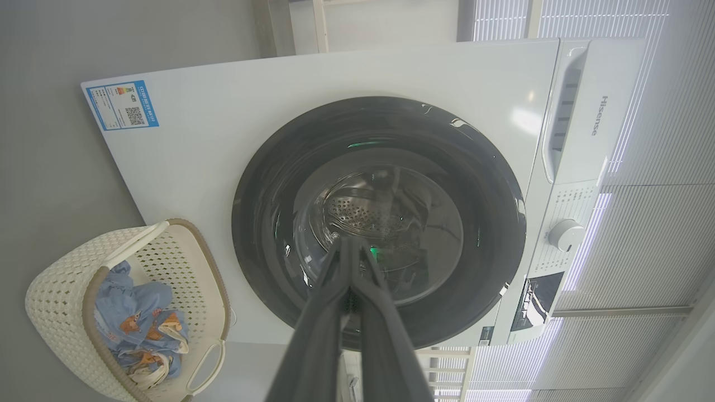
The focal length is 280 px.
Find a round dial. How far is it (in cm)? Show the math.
Location: (565, 234)
Edge pixels: (556, 248), (576, 222)
Size in the image = √((576 − 556)² + (248 − 222)²) = 33 px
Physical size ≈ 5.4 cm
Depth = focal length × physical size / size in the image = 280 × 5.4 / 33 = 45.8 cm
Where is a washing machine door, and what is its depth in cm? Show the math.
Location: (268, 240)
Edge pixels: (235, 194), (522, 240)
Size in the image = √((522 − 235)² + (240 − 194)²) = 291 px
Physical size ≈ 45.9 cm
Depth = focal length × physical size / size in the image = 280 × 45.9 / 291 = 44.2 cm
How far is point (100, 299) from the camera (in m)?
0.385
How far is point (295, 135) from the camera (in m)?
0.386
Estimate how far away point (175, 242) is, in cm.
50.6
